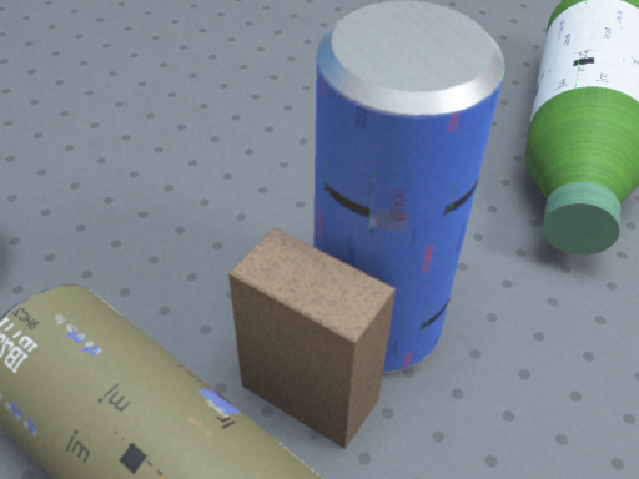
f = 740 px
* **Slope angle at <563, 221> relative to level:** 90°
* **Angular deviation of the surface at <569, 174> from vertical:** 45°
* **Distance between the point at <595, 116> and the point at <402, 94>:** 15.7 cm
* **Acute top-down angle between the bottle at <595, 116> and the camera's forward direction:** 16°
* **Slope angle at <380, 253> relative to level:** 90°
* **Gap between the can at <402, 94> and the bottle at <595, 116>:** 5.0 cm
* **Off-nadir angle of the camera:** 42°
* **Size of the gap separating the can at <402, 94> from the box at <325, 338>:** 0.4 cm
